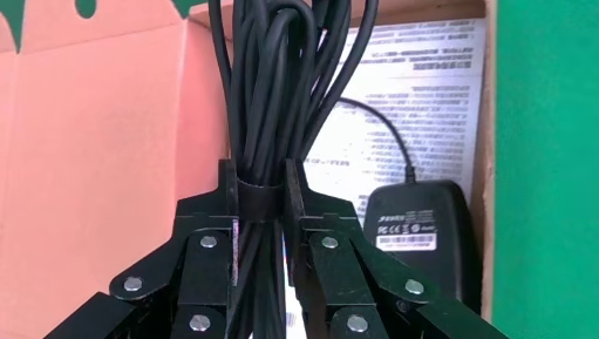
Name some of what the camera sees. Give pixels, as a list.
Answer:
- data cable (285, 56)

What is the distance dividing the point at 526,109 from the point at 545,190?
0.133ft

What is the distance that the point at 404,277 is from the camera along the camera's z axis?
0.382 ft

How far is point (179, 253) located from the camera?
11.9 cm

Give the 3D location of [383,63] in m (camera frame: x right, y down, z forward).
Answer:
(0.047, -0.060, 0.299)

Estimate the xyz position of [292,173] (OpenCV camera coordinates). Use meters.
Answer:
(-0.003, 0.001, 0.156)

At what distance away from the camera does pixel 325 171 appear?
0.31 m

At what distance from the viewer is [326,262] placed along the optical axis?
115 mm

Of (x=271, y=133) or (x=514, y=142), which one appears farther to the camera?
(x=514, y=142)

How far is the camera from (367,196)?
298mm

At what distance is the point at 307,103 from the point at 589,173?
0.16 m

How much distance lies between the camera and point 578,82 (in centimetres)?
25.8

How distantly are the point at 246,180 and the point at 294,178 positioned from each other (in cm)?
1.7

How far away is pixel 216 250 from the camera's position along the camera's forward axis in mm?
119

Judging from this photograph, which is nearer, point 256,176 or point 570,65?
point 256,176

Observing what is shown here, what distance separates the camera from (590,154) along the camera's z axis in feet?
0.84

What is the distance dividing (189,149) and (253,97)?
172mm
